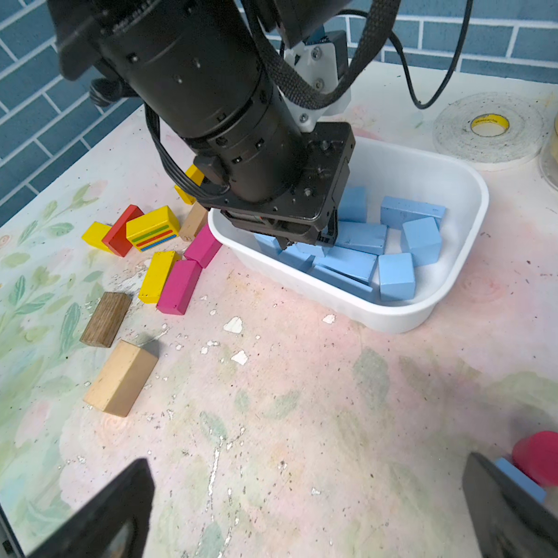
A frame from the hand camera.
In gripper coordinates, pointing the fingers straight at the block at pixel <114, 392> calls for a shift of 17.4 cm to the left and 12.2 cm down.
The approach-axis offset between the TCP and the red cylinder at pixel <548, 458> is 7.2 cm.
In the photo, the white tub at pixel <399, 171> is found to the right of the gripper.
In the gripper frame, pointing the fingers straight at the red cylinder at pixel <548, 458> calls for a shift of 15.6 cm to the right and 9.0 cm down.
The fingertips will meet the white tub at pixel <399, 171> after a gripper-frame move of 10.0 cm to the right, 4.4 cm up and 28.1 cm forward.
